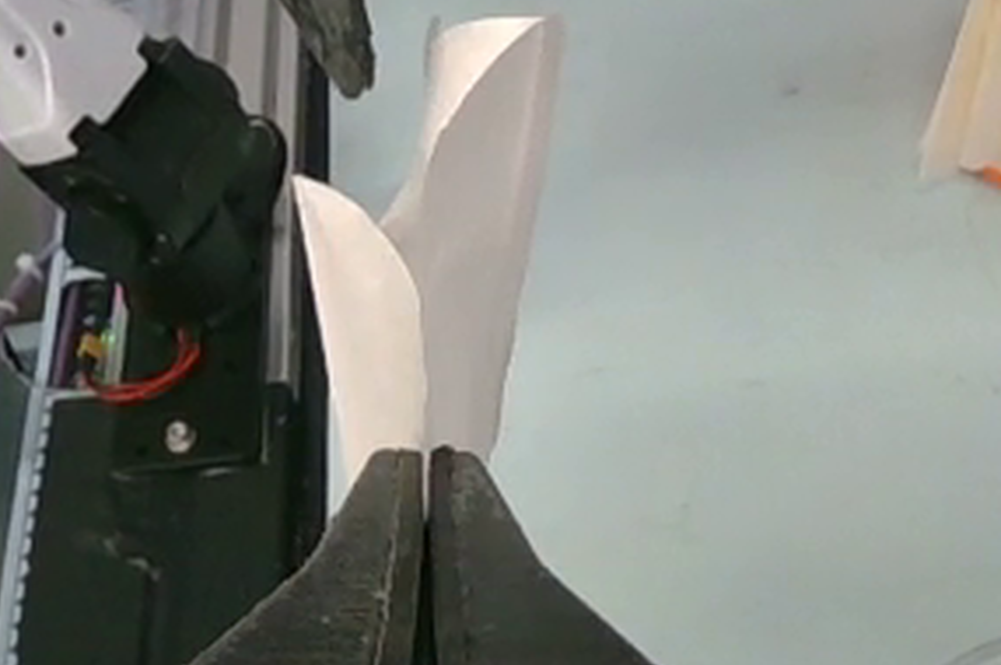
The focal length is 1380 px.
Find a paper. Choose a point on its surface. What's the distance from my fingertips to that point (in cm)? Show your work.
Where the fingertips would meet: pixel (427, 478), depth ≈ 14.9 cm
Paper: pixel (418, 288), depth ≈ 16.1 cm
Ahead = object depth - fingertip depth = 16.1 - 14.9 = 1.2 cm
Right of the fingertips ≈ -0.1 cm
Down from the fingertips ≈ -2.1 cm
Total distance = sqrt(ahead^2 + right^2 + down^2) = sqrt(1.2^2 + (-0.1)^2 + (-2.1)^2) = 2.4 cm
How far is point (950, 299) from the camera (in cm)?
61.0
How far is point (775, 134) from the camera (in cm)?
67.9
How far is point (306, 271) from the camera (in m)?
0.70
